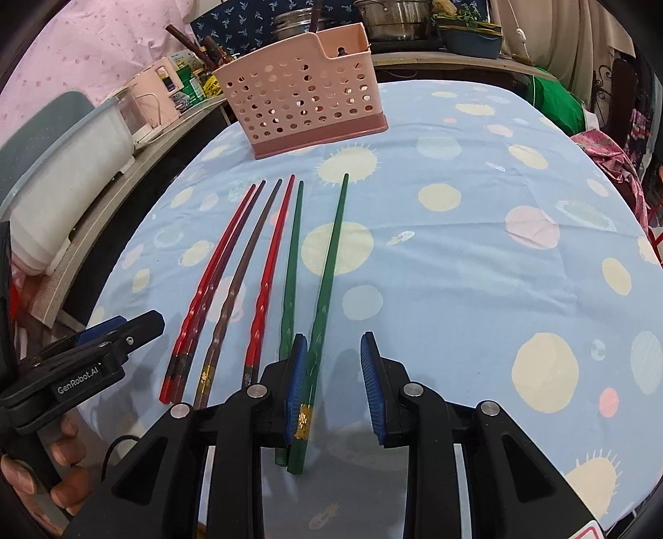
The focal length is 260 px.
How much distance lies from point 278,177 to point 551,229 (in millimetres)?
270

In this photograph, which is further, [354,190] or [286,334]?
[354,190]

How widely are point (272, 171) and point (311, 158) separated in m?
0.048

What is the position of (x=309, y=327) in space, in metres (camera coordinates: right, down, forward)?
(-0.014, 0.029, 0.153)

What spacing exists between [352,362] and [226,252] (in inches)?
5.89

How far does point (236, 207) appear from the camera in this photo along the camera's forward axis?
0.256 metres

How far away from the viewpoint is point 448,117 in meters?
0.262

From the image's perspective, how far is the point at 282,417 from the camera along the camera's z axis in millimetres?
70

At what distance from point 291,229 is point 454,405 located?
6.94 inches

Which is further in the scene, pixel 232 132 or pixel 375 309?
pixel 232 132

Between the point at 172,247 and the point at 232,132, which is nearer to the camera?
the point at 172,247

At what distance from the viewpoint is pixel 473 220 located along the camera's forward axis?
0.536 feet

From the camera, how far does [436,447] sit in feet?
0.171

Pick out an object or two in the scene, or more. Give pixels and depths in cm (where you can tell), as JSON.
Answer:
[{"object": "planet-print blue cloth", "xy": [477, 270], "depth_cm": 14.2}, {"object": "pink perforated utensil holder", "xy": [298, 91], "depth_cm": 23.7}, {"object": "green bag", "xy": [560, 104]}]

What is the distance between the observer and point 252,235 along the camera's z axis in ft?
0.712

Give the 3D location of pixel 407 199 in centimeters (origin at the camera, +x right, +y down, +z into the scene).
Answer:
(5.9, -6.3, 19.2)

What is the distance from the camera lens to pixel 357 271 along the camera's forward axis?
167 millimetres

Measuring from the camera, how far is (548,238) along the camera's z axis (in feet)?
0.446
